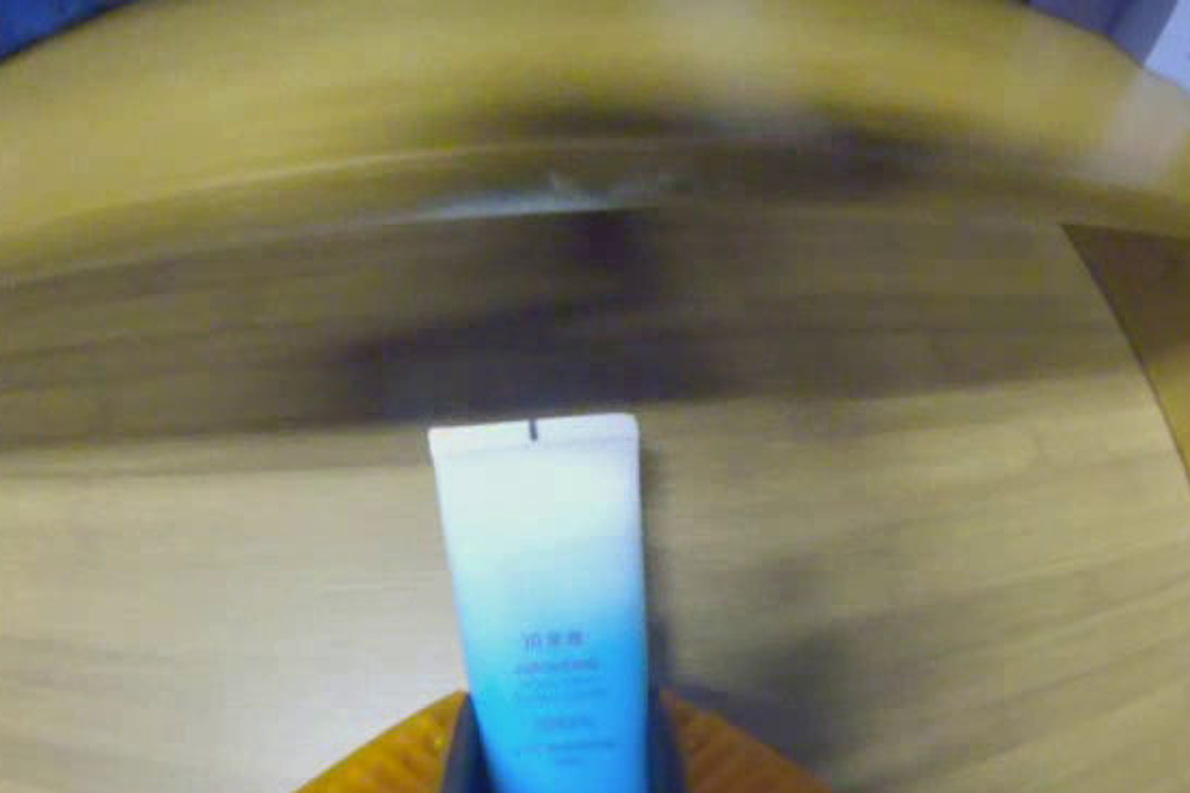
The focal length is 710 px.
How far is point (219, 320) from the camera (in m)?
0.23
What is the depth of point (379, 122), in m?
0.10
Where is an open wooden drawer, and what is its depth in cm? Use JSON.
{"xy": [145, 651], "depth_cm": 17.4}
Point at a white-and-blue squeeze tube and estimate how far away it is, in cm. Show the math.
Position in the image: (551, 651)
Opposite edges: (467, 679), (648, 664)
Size in pixels = sqrt((648 - 467)^2 + (679 - 664)^2) = 182 px
True size ≈ 3.4 cm
Depth = focal length * true size / size in pixels = 710 * 3.4 / 182 = 13.3 cm
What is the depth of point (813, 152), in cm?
10.1
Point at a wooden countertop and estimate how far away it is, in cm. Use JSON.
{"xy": [556, 68], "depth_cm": 11.1}
